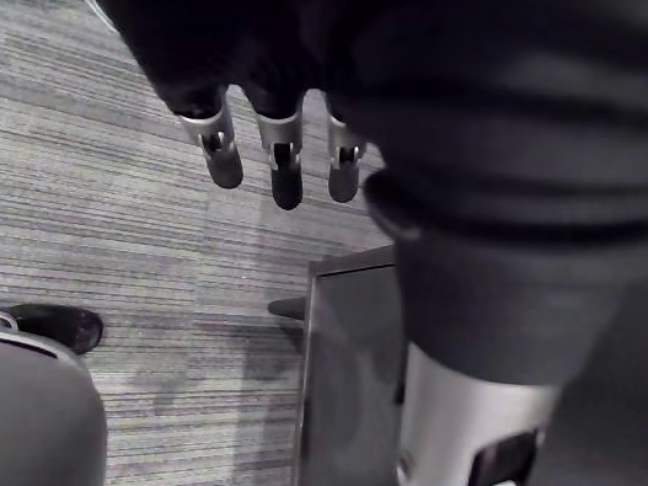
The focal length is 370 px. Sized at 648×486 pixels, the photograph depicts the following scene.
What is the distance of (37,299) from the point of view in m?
0.489

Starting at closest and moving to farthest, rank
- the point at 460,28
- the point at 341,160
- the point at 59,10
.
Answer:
the point at 460,28
the point at 341,160
the point at 59,10

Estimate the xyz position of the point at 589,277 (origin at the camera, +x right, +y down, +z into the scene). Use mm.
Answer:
(45, 6, 62)

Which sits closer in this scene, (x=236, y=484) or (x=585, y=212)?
(x=585, y=212)

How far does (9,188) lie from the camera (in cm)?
48.8

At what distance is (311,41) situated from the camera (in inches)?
2.81

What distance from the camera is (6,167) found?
0.489 metres

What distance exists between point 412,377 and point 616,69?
0.227 ft

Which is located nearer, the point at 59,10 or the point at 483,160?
the point at 483,160

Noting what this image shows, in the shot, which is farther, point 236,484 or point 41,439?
point 236,484

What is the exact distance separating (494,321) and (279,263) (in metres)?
0.565

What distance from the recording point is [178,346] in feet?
1.820

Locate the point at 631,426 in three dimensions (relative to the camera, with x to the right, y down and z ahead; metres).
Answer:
(0.124, 0.074, 0.148)

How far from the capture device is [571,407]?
6.63 inches

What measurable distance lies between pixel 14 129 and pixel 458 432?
62.9 centimetres

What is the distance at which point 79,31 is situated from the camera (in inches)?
20.85

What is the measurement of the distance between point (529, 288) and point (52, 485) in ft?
0.655

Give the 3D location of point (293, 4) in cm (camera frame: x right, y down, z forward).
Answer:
(-0.6, -4.4, 7.0)

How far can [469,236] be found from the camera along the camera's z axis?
2.53 inches

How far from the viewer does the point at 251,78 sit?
9.8 cm

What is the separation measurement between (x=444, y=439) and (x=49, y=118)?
0.620 metres

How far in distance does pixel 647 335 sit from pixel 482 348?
4.95 inches

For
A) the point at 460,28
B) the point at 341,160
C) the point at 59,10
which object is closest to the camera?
the point at 460,28
